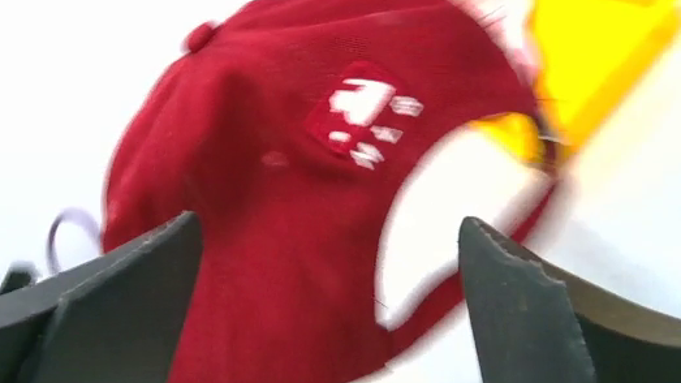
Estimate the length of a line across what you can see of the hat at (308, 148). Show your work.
True size ≈ 14.7 cm
Edges: (252, 3), (391, 357)
Size in pixels = sqrt((391 - 252)^2 + (357 - 3)^2) = 380 px
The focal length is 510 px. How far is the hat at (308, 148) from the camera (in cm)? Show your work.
Distance from the camera = focal length * true size / size in pixels = 510 * 14.7 / 380 = 19.7 cm
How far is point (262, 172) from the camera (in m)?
0.194
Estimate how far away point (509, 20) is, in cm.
76.3
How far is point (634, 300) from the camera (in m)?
0.471
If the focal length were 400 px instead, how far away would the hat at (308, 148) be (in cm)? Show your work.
Distance from the camera = focal length * true size / size in pixels = 400 * 14.7 / 380 = 15.5 cm
